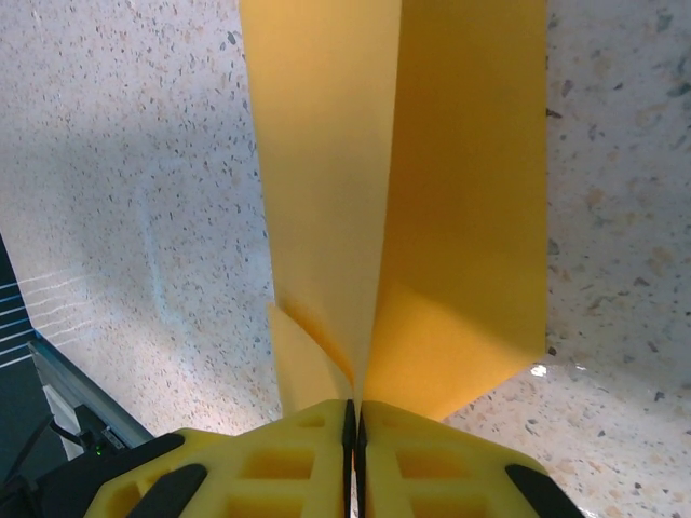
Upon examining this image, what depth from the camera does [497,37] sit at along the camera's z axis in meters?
0.085

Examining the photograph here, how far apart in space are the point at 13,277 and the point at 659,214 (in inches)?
27.34

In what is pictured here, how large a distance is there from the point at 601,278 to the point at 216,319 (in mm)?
170

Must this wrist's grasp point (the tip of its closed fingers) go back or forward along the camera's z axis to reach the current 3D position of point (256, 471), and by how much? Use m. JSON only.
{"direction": "back", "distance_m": 0.025}

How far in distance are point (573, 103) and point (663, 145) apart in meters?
0.018

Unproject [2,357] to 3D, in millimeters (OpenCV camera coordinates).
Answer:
(-484, 133, 587)

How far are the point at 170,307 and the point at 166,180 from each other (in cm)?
7.7

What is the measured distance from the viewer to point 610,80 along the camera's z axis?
7.9 cm

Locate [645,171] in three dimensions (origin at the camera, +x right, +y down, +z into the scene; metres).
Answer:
(0.056, -0.018, 0.079)

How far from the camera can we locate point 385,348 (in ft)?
0.376

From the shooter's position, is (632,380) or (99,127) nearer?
(632,380)

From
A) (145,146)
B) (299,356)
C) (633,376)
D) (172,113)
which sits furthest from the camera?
(145,146)

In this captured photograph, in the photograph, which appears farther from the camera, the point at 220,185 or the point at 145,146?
the point at 145,146

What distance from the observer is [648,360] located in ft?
0.289

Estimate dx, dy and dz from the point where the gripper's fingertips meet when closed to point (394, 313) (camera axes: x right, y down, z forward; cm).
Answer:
(1.1, -2.2, 1.7)

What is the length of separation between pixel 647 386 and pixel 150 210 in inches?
8.70

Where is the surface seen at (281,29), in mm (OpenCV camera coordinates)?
(-19, -69, 123)

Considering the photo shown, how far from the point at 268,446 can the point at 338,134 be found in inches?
3.16

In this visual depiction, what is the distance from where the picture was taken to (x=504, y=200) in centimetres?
9.3

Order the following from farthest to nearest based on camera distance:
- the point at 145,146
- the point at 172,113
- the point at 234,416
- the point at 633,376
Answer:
the point at 234,416 → the point at 145,146 → the point at 172,113 → the point at 633,376

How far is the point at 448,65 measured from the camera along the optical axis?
0.089m

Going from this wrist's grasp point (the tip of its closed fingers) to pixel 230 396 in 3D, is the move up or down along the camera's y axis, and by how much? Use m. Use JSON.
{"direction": "down", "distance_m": 0.036}

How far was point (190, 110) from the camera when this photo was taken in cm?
17.2

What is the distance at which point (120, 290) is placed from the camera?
290 millimetres

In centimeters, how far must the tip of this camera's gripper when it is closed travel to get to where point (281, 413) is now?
11.1

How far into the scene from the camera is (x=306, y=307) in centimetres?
15.0

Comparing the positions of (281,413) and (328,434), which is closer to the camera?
(328,434)
